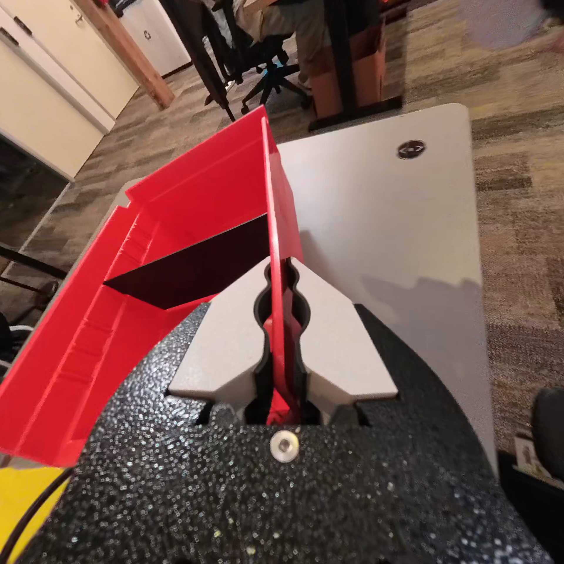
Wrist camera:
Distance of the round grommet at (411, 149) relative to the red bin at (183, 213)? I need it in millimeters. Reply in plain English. Best guess: 321 millimeters.
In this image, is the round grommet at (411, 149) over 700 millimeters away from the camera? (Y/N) N.
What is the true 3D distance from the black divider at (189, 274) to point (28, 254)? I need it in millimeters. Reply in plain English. Somewhere around 3746 millimeters.
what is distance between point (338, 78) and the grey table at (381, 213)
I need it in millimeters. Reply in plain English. Roughly 1493 millimeters.
